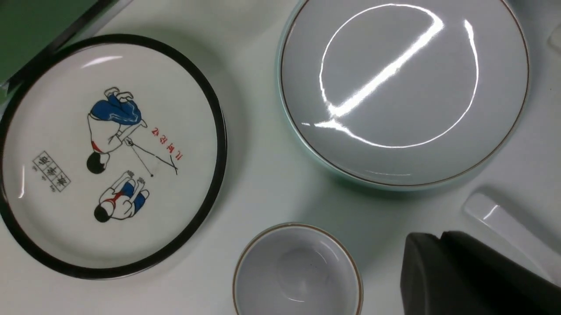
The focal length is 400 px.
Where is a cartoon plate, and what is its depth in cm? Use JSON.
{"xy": [114, 129], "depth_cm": 31.9}
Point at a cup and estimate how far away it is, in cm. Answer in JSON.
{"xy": [296, 277], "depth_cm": 29.2}
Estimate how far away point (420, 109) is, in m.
0.296
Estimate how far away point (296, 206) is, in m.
0.301
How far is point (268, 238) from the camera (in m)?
0.238
